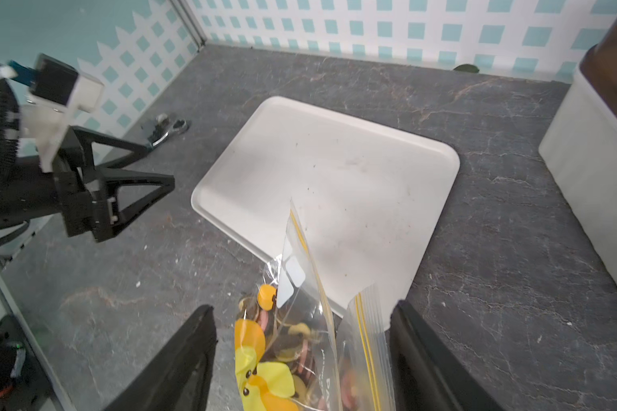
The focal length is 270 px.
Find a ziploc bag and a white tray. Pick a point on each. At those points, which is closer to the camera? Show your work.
Ziploc bag: pixel (287, 376), depth ≈ 27.0 cm
White tray: pixel (365, 178), depth ≈ 42.0 cm
Compare the depths: 27.0 < 42.0
Answer: ziploc bag
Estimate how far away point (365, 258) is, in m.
0.359
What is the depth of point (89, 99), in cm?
26.1
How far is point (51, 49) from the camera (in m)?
0.591
